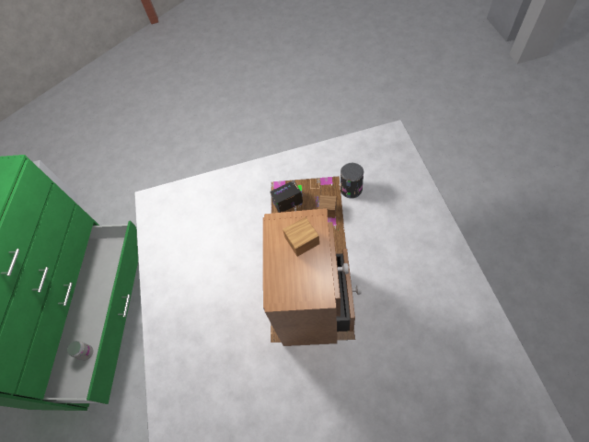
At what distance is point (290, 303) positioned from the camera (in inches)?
34.70

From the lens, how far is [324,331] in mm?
1030

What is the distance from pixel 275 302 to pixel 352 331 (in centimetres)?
35.1

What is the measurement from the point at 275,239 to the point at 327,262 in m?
0.135

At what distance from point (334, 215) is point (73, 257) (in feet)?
3.980

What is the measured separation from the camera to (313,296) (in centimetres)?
88.5

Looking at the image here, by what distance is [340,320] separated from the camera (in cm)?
105.8

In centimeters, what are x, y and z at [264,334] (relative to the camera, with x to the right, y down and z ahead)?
(-8.8, 33.4, 118.7)

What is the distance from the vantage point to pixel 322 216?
98.0 cm

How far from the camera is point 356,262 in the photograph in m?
1.270

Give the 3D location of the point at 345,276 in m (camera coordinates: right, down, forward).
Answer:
(0.138, 0.151, 1.105)

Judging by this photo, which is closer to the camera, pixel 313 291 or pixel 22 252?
pixel 313 291

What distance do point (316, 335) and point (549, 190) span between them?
1737 millimetres

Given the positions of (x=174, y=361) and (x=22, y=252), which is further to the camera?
(x=22, y=252)

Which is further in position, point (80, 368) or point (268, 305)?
point (80, 368)

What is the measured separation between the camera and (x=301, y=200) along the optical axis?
1.380 metres

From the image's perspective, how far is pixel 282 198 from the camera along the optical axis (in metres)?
1.333
